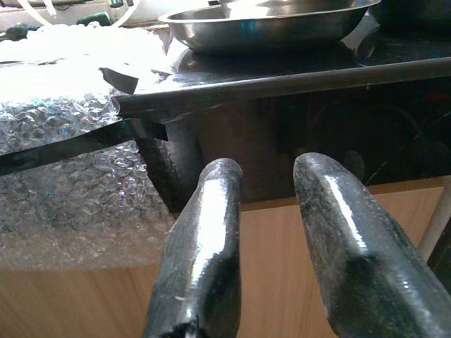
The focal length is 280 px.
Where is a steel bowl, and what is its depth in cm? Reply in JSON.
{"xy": [204, 29], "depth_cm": 21.8}
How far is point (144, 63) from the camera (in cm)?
19.4
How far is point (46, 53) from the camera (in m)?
0.183
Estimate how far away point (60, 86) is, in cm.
16.2
